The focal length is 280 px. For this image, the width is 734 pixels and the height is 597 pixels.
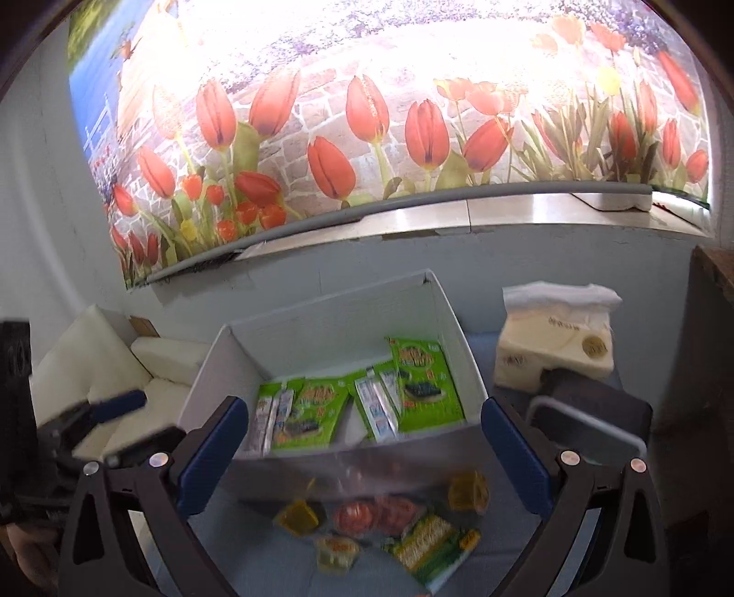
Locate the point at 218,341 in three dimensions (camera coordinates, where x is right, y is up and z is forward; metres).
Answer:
(-0.191, -0.033, 0.340)

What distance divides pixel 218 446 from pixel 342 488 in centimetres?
18.7

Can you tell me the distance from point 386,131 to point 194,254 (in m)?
0.45

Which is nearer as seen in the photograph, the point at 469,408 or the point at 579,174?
the point at 469,408

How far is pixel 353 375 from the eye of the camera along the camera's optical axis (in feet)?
1.20

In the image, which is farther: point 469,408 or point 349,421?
point 349,421

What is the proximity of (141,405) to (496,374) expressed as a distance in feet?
1.19

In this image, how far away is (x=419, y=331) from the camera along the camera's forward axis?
0.37m

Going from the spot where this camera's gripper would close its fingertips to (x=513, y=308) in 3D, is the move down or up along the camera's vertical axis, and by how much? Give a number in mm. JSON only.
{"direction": "up", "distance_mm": 45}

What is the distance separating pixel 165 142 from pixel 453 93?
49.4 cm

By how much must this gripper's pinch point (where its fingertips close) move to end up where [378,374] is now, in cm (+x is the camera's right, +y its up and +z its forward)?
(2.0, -3.7, 22.5)

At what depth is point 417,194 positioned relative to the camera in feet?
1.21

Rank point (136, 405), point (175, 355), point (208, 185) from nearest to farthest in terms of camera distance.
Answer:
1. point (136, 405)
2. point (208, 185)
3. point (175, 355)

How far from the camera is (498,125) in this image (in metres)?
0.28

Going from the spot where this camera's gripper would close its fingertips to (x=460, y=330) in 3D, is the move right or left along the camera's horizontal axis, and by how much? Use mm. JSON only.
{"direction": "right", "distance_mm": 82}

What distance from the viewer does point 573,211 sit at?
0.35 metres

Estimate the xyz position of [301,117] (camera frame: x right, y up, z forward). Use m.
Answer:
(-0.086, 0.280, 0.320)

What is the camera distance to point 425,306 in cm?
34.7

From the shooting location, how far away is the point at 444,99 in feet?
0.89

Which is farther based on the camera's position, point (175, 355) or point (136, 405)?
point (175, 355)

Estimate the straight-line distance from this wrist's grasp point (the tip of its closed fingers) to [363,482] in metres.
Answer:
0.14

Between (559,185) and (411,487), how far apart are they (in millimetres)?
430

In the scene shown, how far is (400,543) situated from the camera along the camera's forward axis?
181 millimetres

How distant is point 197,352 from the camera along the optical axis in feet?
2.59

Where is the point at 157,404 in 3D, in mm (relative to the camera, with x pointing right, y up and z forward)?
(-798, -342, 846)

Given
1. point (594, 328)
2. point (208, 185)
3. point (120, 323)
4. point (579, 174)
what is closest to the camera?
point (594, 328)

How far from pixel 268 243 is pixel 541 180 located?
527 millimetres
